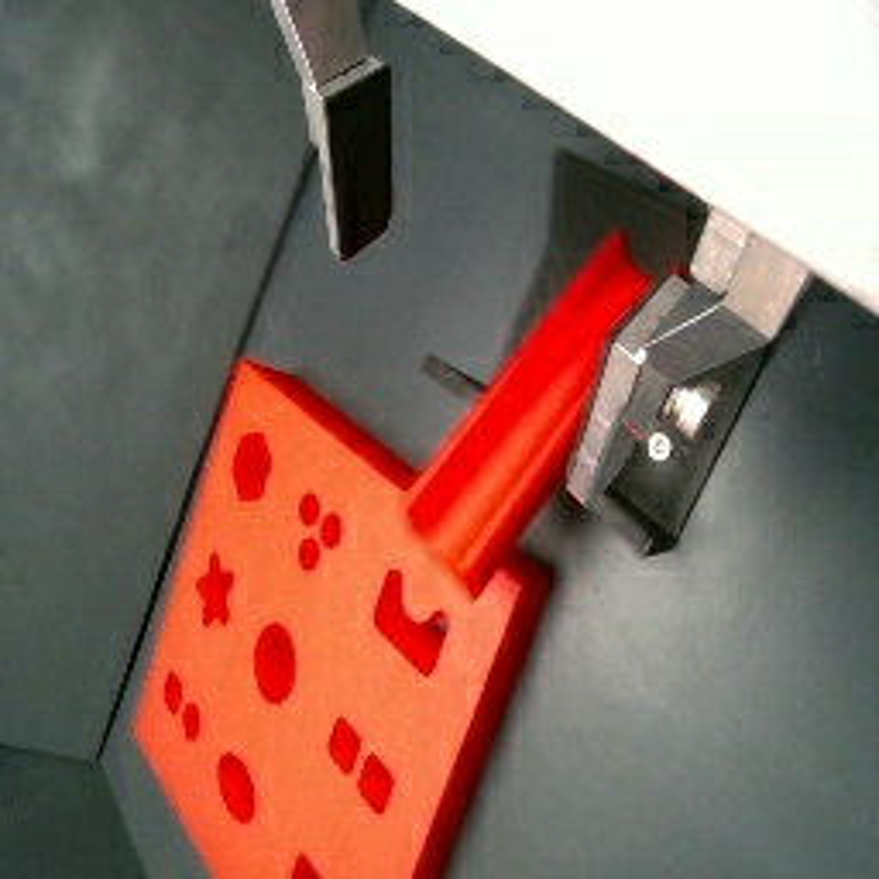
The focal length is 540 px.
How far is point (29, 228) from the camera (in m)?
0.385
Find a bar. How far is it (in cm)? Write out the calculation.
Position in the image: (523, 420)
Opposite edges: (437, 549), (640, 272)
Size in pixels = √((640 − 437)² + (549 − 272)²) = 343 px
True size ≈ 14.8 cm
Distance = focal length × true size / size in pixels = 540 × 14.8 / 343 = 23.3 cm
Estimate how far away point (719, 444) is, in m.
0.252
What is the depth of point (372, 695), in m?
0.291
